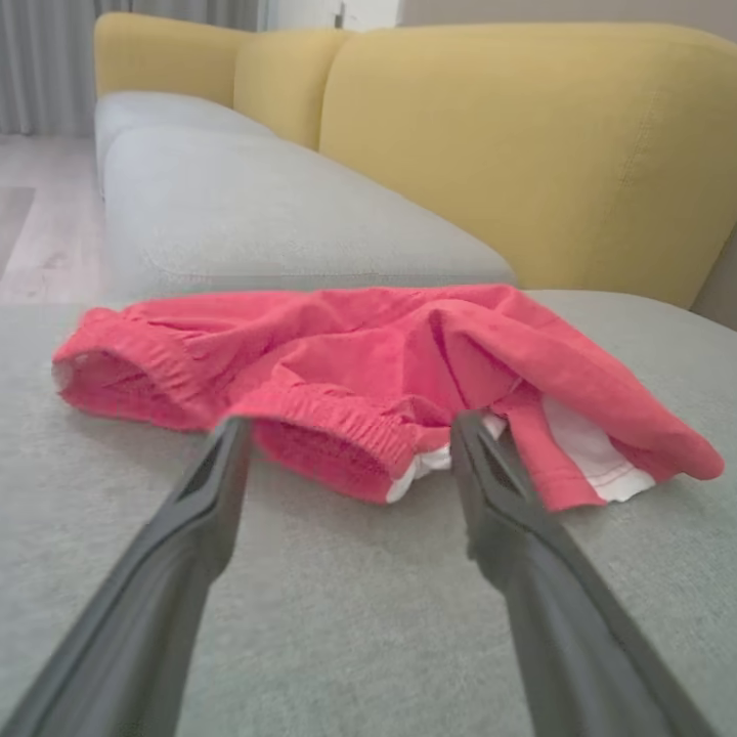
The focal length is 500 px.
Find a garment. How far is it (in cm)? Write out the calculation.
Pixel: (352, 366)
Edge pixels: (56, 380), (657, 401)
Size in pixels = √((657 − 56)² + (401 − 380)²) = 601 px
Actual size ≈ 28.3 cm
Depth = focal length × actual size ÷ size in pixels = 500 × 28.3 ÷ 601 = 23.5 cm
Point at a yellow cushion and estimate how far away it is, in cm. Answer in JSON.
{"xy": [571, 134], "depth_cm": 70.2}
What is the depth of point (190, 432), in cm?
23.6
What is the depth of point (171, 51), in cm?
229.9
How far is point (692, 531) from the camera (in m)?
0.239
